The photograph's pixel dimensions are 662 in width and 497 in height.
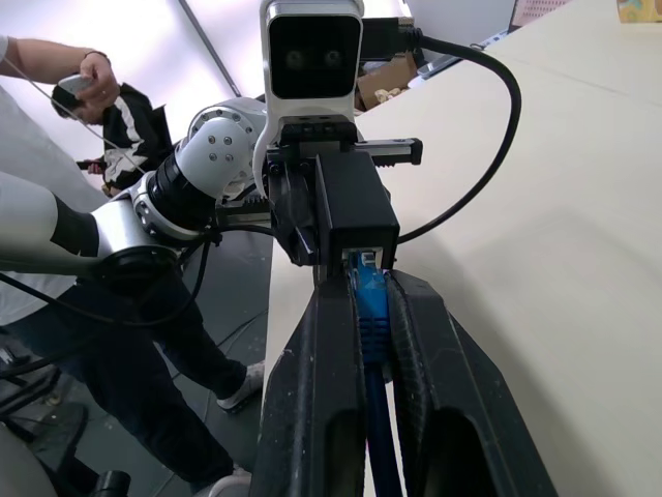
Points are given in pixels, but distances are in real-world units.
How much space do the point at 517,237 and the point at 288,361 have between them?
0.313 meters

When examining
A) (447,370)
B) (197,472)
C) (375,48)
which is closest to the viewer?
(447,370)

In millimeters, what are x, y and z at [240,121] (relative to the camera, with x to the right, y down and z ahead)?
(-59, -86, 279)

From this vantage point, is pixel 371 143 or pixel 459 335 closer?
pixel 459 335

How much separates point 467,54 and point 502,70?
32 millimetres

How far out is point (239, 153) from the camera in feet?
0.950

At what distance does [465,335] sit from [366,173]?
0.076 metres

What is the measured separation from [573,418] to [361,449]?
0.680ft

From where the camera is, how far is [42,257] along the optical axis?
0.978 ft

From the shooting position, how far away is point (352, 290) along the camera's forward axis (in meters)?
0.082

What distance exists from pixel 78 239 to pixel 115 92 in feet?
2.467

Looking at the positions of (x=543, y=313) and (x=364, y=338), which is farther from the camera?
(x=543, y=313)

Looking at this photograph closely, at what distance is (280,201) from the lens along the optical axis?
0.553 feet

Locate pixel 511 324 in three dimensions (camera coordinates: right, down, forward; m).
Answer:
(0.125, 0.052, 0.275)

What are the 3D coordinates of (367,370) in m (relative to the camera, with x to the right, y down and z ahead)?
(0.008, 0.024, 0.081)

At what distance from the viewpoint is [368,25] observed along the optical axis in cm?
18.0

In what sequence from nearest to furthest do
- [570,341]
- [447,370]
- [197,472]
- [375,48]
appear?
[447,370] → [375,48] → [570,341] → [197,472]

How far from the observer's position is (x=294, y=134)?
0.187 meters

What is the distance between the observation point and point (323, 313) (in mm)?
73

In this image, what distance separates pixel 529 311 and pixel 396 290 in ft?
0.766

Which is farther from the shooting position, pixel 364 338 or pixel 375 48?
pixel 375 48

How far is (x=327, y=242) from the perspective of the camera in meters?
0.120

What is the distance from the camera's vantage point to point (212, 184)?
0.999ft
